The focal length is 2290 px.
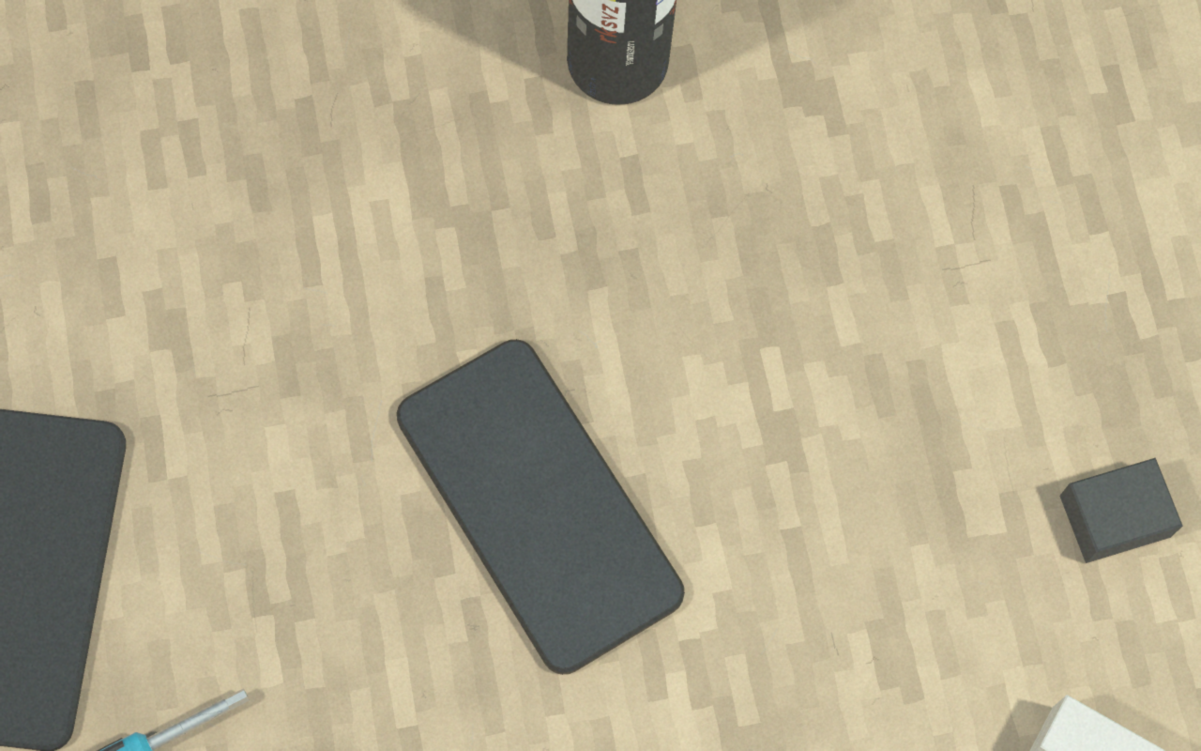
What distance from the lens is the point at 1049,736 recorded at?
41.49 inches

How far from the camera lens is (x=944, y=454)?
1.13 meters

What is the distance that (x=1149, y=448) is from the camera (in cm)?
113.4

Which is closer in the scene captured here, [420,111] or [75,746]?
[75,746]

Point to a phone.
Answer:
(539,506)

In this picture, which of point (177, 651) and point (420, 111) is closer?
point (177, 651)

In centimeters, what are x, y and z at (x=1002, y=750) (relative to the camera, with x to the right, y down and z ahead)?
(19.0, 17.7, 108.4)

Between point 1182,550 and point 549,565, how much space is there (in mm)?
309

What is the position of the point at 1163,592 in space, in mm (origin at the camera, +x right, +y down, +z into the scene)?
(273, 105, 1110)

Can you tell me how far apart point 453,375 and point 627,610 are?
0.14 meters

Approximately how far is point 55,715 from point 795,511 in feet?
1.20

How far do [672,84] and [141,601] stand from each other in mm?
377

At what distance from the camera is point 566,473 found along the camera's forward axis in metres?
1.11

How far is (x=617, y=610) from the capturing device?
109.2 centimetres

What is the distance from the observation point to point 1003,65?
1199 mm

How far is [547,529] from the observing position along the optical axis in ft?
3.62

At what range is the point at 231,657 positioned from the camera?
1.09 meters
